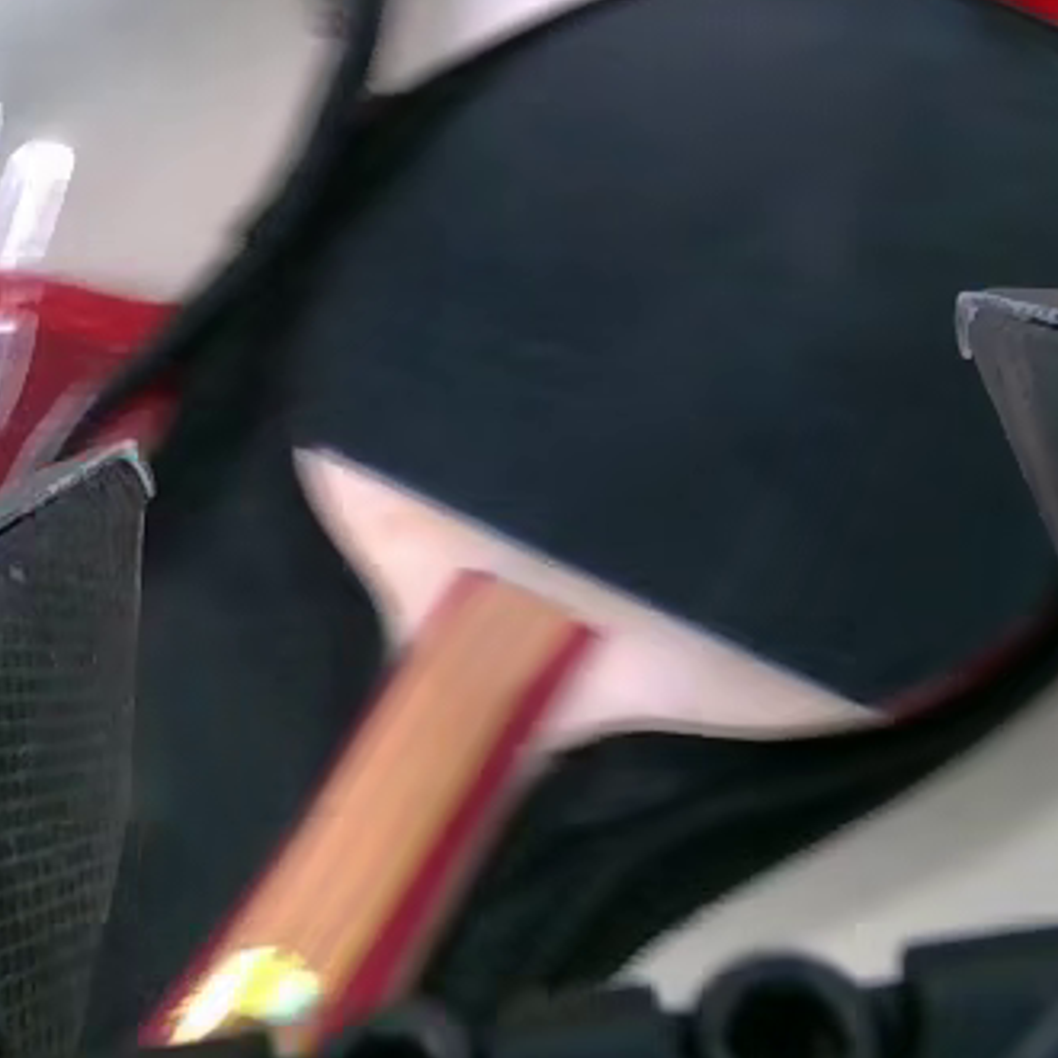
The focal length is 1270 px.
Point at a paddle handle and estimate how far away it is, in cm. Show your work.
Position in the image: (351, 905)
Endpoints: (315, 798), (458, 896)
Span in the image = √((458 − 315)² + (896 − 798)²) = 173 px
Real span ≈ 2.6 cm
Distance = focal length × real span ÷ span in the image = 1270 × 2.6 ÷ 173 = 19.1 cm
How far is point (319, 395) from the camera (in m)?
0.238
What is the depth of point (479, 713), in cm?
19.7
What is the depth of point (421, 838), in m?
0.187
